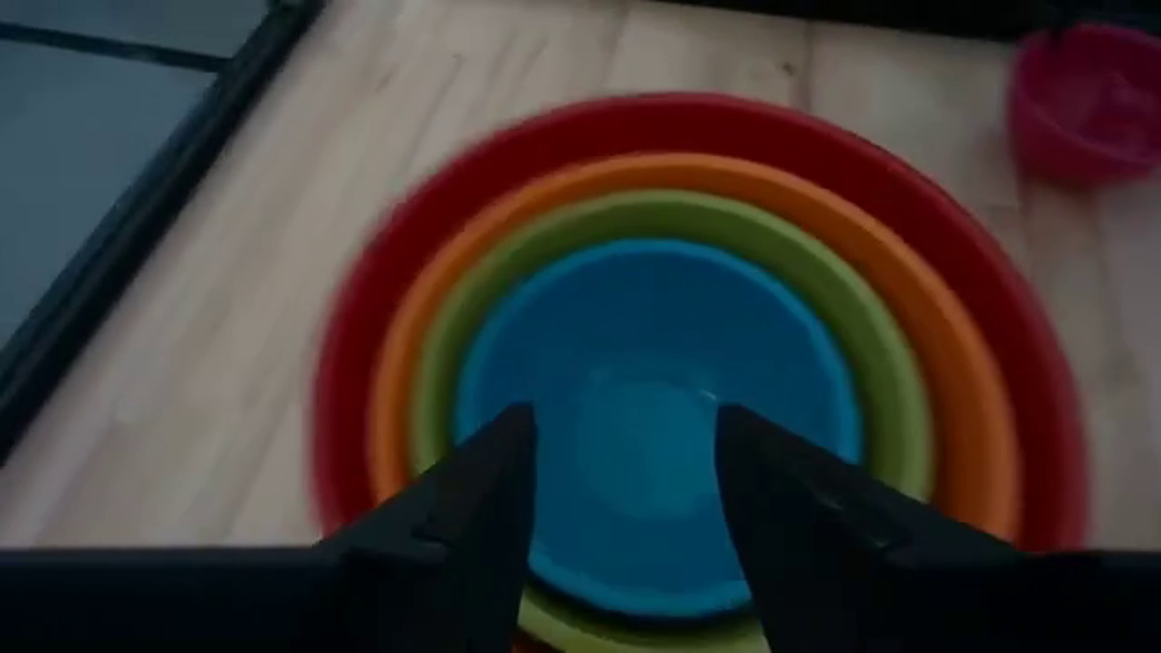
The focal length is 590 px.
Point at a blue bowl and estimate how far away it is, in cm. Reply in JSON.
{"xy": [650, 332], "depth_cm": 27.7}
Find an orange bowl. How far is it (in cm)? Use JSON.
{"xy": [976, 470], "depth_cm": 19.5}
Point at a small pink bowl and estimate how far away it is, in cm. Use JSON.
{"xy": [1085, 78], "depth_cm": 37.5}
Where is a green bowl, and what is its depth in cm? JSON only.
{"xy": [643, 214], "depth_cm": 26.3}
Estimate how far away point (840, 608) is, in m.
0.066
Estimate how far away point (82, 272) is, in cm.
34.2
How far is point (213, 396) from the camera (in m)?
0.317
